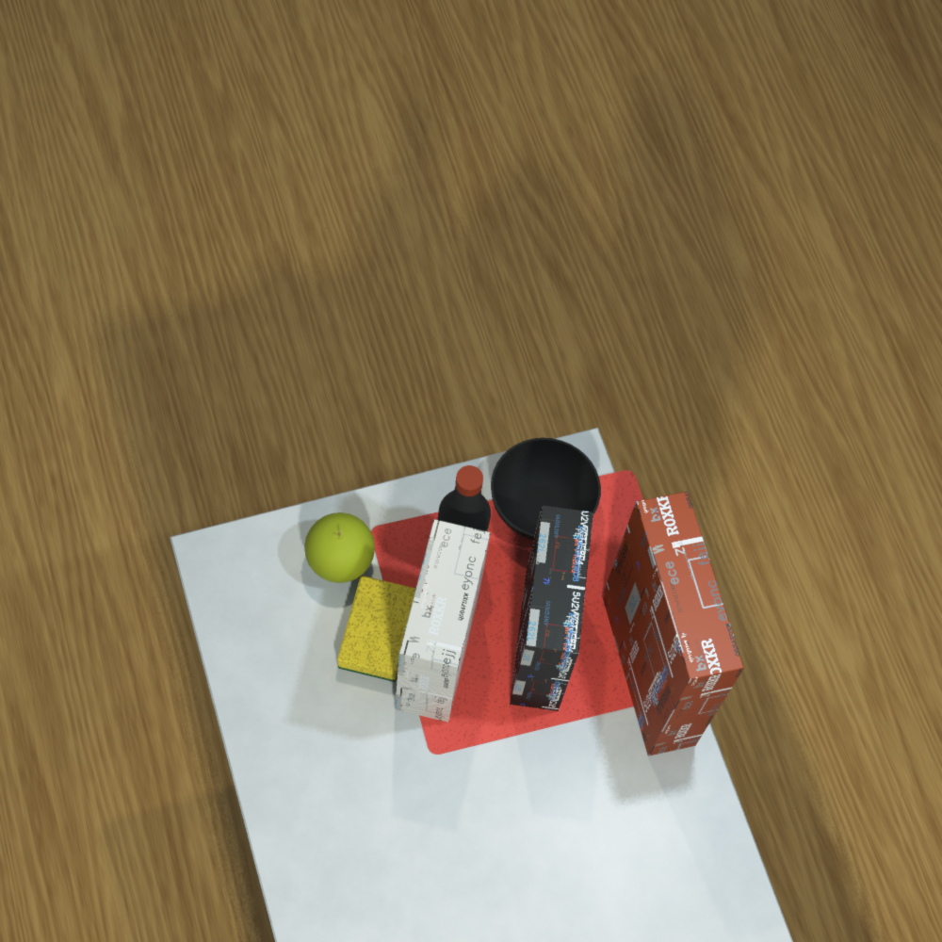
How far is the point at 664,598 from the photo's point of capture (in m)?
1.82

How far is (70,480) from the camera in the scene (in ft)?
9.15

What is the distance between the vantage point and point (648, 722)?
1996 mm

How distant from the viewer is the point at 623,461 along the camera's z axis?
286.5cm

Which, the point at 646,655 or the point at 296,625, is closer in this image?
the point at 646,655

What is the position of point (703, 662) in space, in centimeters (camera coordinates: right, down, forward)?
(23.7, 19.6, 178.8)

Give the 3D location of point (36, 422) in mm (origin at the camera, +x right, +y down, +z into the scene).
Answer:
(-703, -78, 2829)

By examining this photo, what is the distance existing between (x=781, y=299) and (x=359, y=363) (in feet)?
2.42

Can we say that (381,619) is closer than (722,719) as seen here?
Yes

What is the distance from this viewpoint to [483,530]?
1995 mm

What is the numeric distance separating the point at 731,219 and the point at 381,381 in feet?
2.29

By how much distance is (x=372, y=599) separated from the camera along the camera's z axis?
81.13 inches

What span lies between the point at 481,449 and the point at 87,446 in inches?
25.09

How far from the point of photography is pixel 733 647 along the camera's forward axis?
5.896 feet

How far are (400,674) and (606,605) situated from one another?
30.7 cm

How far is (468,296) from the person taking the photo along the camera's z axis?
2.98 m

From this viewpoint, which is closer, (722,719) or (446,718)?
(446,718)

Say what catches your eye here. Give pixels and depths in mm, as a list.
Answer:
- box (441, 620): 1877 mm
- bowl (542, 482): 2168 mm
